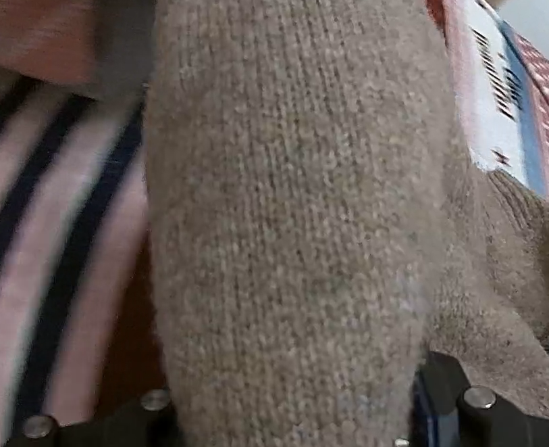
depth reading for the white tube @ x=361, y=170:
Not visible.
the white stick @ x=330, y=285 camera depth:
Not in frame.
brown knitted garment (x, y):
x=293, y=189
